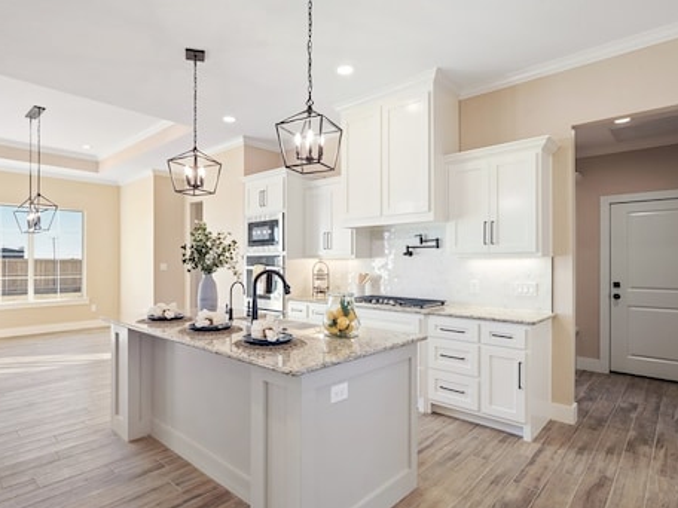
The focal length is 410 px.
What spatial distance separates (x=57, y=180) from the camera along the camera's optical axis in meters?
7.24

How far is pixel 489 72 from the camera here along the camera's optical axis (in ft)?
12.5

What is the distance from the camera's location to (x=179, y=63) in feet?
11.1

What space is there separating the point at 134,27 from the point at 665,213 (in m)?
5.72

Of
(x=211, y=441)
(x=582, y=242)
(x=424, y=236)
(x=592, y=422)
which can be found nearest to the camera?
(x=211, y=441)

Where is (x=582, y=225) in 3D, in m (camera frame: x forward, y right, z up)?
(5.54, 3.04, 0.37)

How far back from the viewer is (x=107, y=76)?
11.6 feet

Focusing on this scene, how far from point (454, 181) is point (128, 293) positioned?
6707 millimetres

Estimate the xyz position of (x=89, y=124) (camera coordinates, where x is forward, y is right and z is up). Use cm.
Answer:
(530, -340, 177)

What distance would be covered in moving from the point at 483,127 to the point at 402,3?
5.59 ft

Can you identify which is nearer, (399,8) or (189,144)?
(399,8)

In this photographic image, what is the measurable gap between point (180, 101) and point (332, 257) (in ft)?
7.87

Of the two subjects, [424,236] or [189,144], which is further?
[189,144]

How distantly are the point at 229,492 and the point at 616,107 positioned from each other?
3.97m

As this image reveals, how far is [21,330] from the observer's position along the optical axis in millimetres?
6814

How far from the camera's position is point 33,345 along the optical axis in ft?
20.0

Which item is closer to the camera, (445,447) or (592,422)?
(445,447)

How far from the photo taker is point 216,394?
8.44 ft

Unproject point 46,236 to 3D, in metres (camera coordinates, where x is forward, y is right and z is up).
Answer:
(7.25, -5.52, 0.32)

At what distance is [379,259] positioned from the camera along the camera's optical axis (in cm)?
481

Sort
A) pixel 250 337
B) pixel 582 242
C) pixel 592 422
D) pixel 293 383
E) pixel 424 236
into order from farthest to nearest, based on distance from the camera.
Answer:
pixel 582 242, pixel 424 236, pixel 592 422, pixel 250 337, pixel 293 383

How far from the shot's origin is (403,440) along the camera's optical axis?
247cm

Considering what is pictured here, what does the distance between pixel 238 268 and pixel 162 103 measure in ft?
7.95
